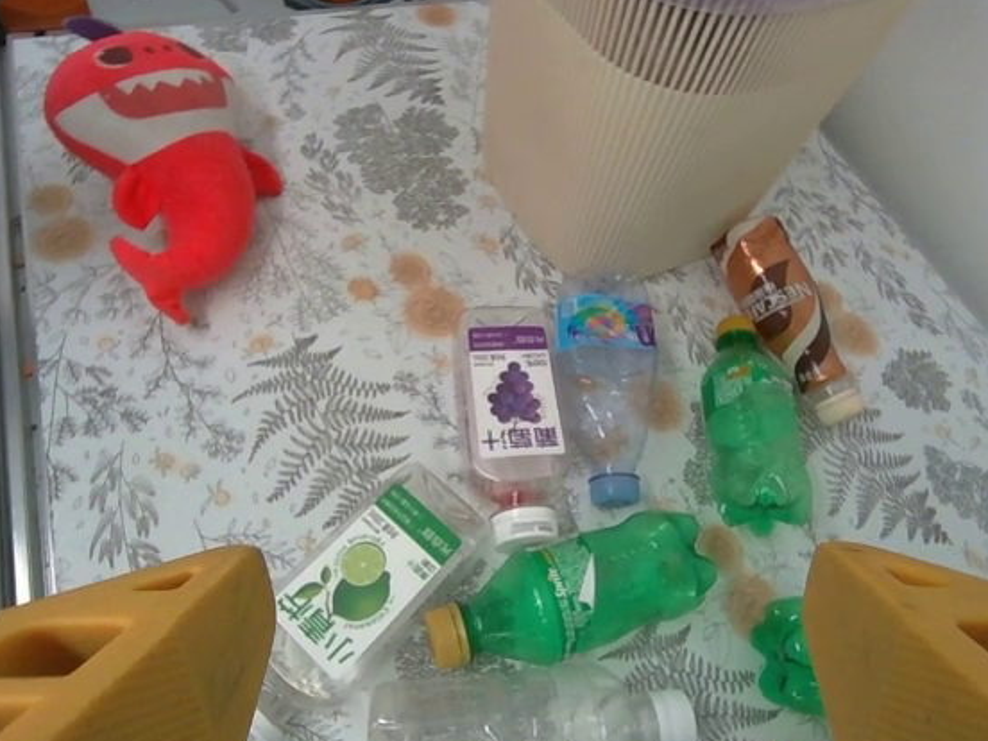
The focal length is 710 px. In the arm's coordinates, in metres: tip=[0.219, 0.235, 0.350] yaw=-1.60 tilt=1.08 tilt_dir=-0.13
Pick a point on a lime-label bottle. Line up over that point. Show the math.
Lime-label bottle: at (362, 573)
Going straight down, the gripper lands: below the picture
Error right in the picture ≈ -0.037 m
Error up in the picture ≈ 0.080 m
Picture right, in the arm's axes = (cos(yaw), sin(yaw)) = (cos(-1.60), sin(-1.60)) = (-0.029, -1.000)
Picture up, in the arm's axes = (-sin(yaw), cos(yaw)) = (1.000, -0.029)
Move = error right * picture right + error up * picture up = -0.037 * (-0.029, -1.000) + 0.080 * (1.000, -0.029) = (0.081, 0.035) m
Target = tip + move = (0.219, 0.235) + (0.081, 0.035) = (0.300, 0.270) m
Length of the move = sqrt(0.081^2 + 0.035^2) = 0.088 m
Already lined up (within 0.02 m)? 0.088 >= 0.02, so no
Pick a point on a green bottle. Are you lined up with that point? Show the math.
Green bottle: at (579, 584)
Going straight down, the gripper lands: below the picture
Error right in the picture ≈ 0.075 m
Error up in the picture ≈ 0.075 m
Picture right, in the arm's axes = (cos(yaw), sin(yaw)) = (cos(-1.60), sin(-1.60)) = (-0.029, -1.000)
Picture up, in the arm's axes = (-sin(yaw), cos(yaw)) = (1.000, -0.029)
Move = error right * picture right + error up * picture up = 0.075 * (-0.029, -1.000) + 0.075 * (1.000, -0.029) = (0.073, -0.077) m
Target = tip + move = (0.219, 0.235) + (0.073, -0.077) = (0.292, 0.158) m
Length of the move = sqrt(0.073^2 + (-0.077)^2) = 0.106 m
Lined up (within 0.02 m)? 0.106 >= 0.02, so no
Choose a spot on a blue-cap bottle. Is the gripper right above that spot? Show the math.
Blue-cap bottle: at (605, 396)
Going straight down, the gripper lands: below the picture
Error right in the picture ≈ 0.102 m
Error up in the picture ≈ 0.200 m
Picture right, in the arm's axes = (cos(yaw), sin(yaw)) = (cos(-1.60), sin(-1.60)) = (-0.029, -1.000)
Picture up, in the arm's axes = (-sin(yaw), cos(yaw)) = (1.000, -0.029)
Move = error right * picture right + error up * picture up = 0.102 * (-0.029, -1.000) + 0.200 * (1.000, -0.029) = (0.197, -0.108) m
Target = tip + move = (0.219, 0.235) + (0.197, -0.108) = (0.416, 0.127) m
Length of the move = sqrt(0.197^2 + (-0.108)^2) = 0.225 m
Lined up (within 0.02 m)? 0.225 >= 0.02, so no
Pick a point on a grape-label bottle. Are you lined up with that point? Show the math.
Grape-label bottle: at (514, 414)
Going straight down, the gripper lands: below the picture
Error right in the picture ≈ 0.042 m
Error up in the picture ≈ 0.180 m
Picture right, in the arm's axes = (cos(yaw), sin(yaw)) = (cos(-1.60), sin(-1.60)) = (-0.029, -1.000)
Picture up, in the arm's axes = (-sin(yaw), cos(yaw)) = (1.000, -0.029)
Move = error right * picture right + error up * picture up = 0.042 * (-0.029, -1.000) + 0.180 * (1.000, -0.029) = (0.179, -0.047) m
Target = tip + move = (0.219, 0.235) + (0.179, -0.047) = (0.398, 0.188) m
Length of the move = sqrt(0.179^2 + (-0.047)^2) = 0.185 m
Lined up (within 0.02 m)? 0.185 >= 0.02, so no
